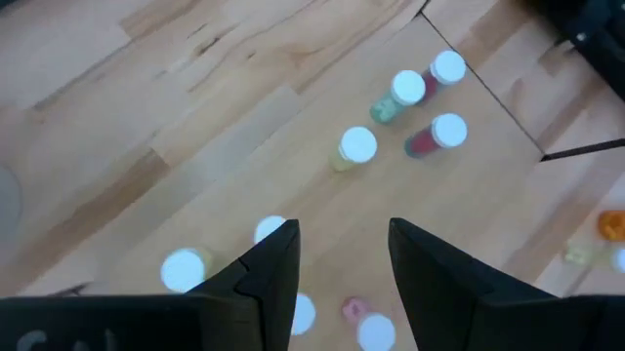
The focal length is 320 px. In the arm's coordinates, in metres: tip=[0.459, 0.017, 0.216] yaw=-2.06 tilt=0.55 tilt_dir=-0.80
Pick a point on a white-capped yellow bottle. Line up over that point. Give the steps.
White-capped yellow bottle: at (356, 149)
Spot straight below the gripper: (286, 232)
Gap right in the image ≈ 0.041 m
Gap up in the image ≈ 0.060 m
Image right, in the arm's axes = (cos(yaw), sin(yaw)) = (cos(-2.06), sin(-2.06)) = (-0.470, -0.883)
Image up, in the arm's axes = (-sin(yaw), cos(yaw)) = (0.883, -0.470)
Move = gap right × image right + gap up × image up = 0.041 × (-0.470, -0.883) + 0.060 × (0.883, -0.470) = (0.034, -0.064) m
Goal = tip + move = (0.459, 0.017) + (0.034, -0.064) = (0.493, -0.047) m
Distance to move = √(0.034² + (-0.064)²) = 0.072 m
Lined up to begin with (within 0.02 m)? 0.072 ≥ 0.02, so no
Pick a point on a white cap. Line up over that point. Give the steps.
White cap: at (408, 83)
Spot straight below the gripper: (286, 232)
Gap right in the image ≈ 0.083 m
Gap up in the image ≈ 0.114 m
Image right, in the arm's axes = (cos(yaw), sin(yaw)) = (cos(-2.06), sin(-2.06)) = (-0.470, -0.883)
Image up, in the arm's axes = (-sin(yaw), cos(yaw)) = (0.883, -0.470)
Move = gap right × image right + gap up × image up = 0.083 × (-0.470, -0.883) + 0.114 × (0.883, -0.470) = (0.062, -0.127) m
Goal = tip + move = (0.459, 0.017) + (0.062, -0.127) = (0.521, -0.110) m
Distance to move = √(0.062² + (-0.127)²) = 0.141 m
Lined up to begin with (within 0.02 m)? 0.141 ≥ 0.02, so no
